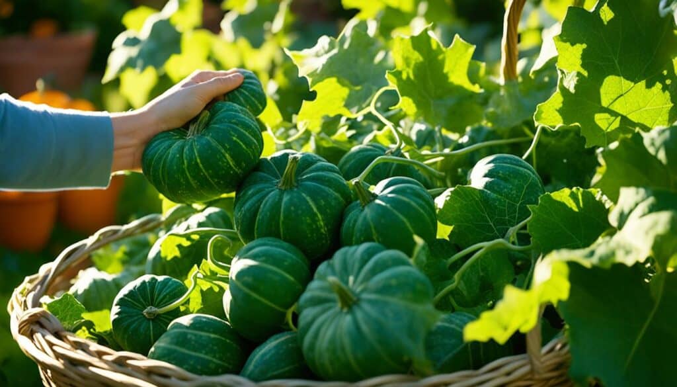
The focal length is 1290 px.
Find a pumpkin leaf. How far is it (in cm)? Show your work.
Position in the image: (339, 75)
Opposite edges: (303, 124), (373, 25)
Apparent size = √((373 − 303)² + (124 − 25)²) = 121 px
Actual size ≈ 16.8 cm
Depth = focal length × actual size ÷ apparent size = 1290 × 16.8 ÷ 121 = 179.1 cm
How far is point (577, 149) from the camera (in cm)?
169.3
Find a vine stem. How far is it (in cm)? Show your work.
Position in the image: (477, 146)
Opposite edges: (421, 155), (529, 137)
Apparent size = √((529 − 421)² + (155 − 137)²) = 109 px
Actual size ≈ 13.6 cm
Depth = focal length × actual size ÷ apparent size = 1290 × 13.6 ÷ 109 = 161.0 cm
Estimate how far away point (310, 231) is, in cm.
138.5
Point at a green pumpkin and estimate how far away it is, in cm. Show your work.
Position in the image: (365, 314)
Opposite edges: (311, 368), (414, 267)
Apparent size = √((414 − 311)² + (368 − 267)²) = 144 px
Actual size ≈ 13.9 cm
Depth = focal length × actual size ÷ apparent size = 1290 × 13.9 ÷ 144 = 124.5 cm
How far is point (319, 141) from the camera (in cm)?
171.1
